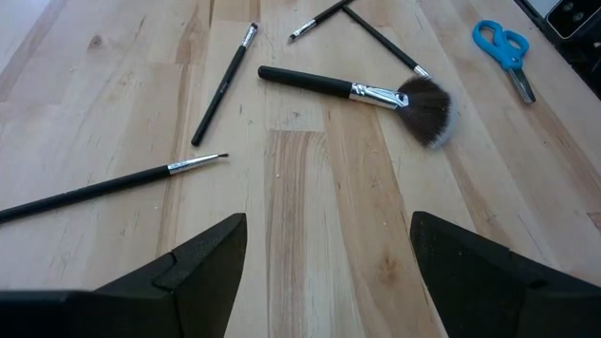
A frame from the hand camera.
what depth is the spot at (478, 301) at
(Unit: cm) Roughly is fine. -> The camera is 7 cm from the spot at (478, 301).
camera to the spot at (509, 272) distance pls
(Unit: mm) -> About 63 mm from the camera.
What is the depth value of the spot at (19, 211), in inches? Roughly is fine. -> The spot at (19, 211) sits about 6 in away.
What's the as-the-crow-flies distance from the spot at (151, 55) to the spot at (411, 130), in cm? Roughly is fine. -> It comes to 20 cm.
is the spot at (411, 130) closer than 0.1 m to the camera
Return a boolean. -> false
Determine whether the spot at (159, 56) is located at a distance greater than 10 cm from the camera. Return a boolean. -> true
